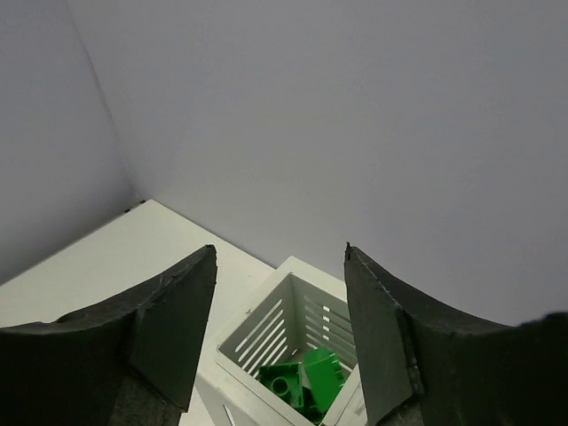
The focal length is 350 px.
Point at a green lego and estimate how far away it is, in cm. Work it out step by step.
Position in the image: (322, 366)
Endpoints: (310, 384), (343, 373)
Span in the image = sqrt((343 - 310)^2 + (384 - 373)^2) = 35 px
True span: about 2.5 cm
Depth = focal length * true span / span in the image = 350 * 2.5 / 35 = 25.0 cm
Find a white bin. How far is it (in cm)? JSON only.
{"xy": [296, 312], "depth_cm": 27.9}
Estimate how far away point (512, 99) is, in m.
0.192
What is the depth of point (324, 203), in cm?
32.8
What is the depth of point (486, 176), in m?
0.222
